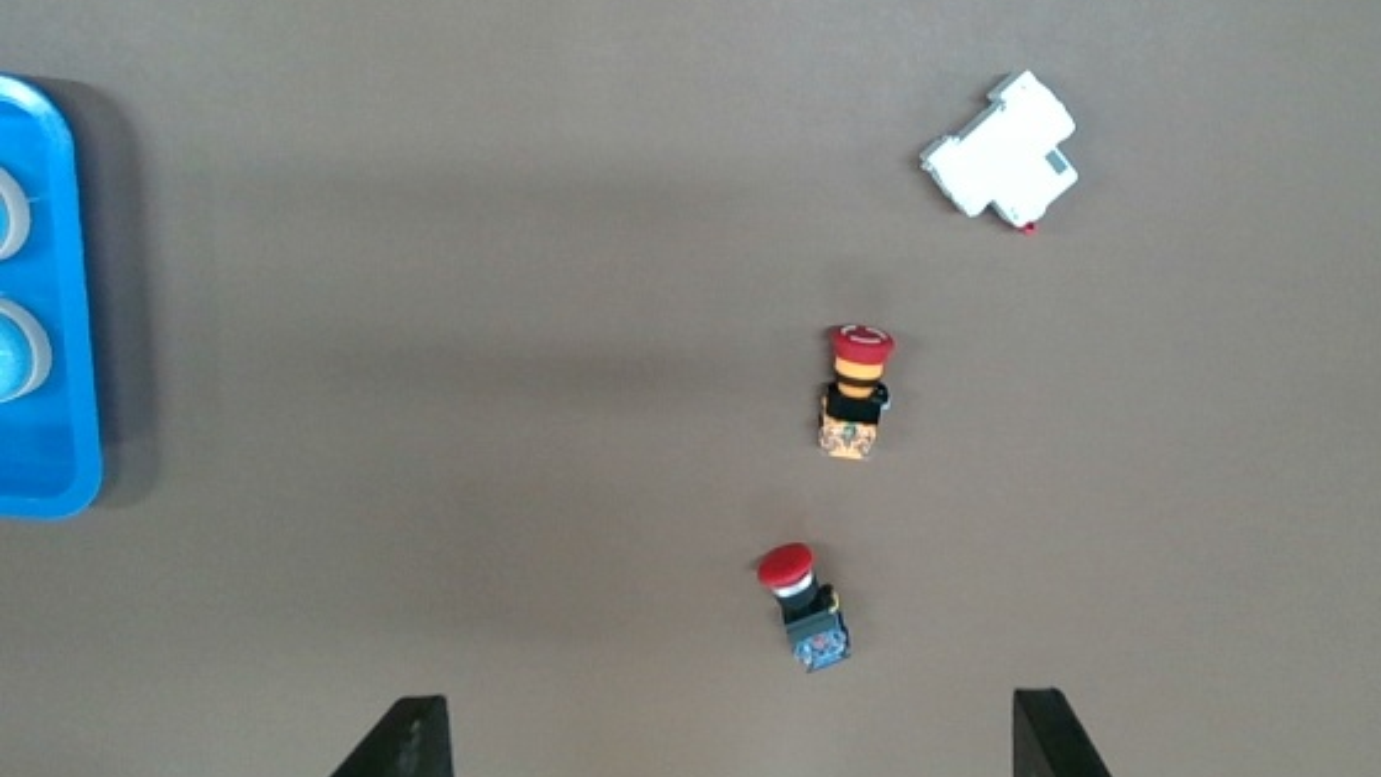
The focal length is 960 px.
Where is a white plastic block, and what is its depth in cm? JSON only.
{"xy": [1004, 161], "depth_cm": 52.9}
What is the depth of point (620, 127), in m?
0.56
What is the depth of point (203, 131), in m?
0.55
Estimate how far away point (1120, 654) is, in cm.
65.3
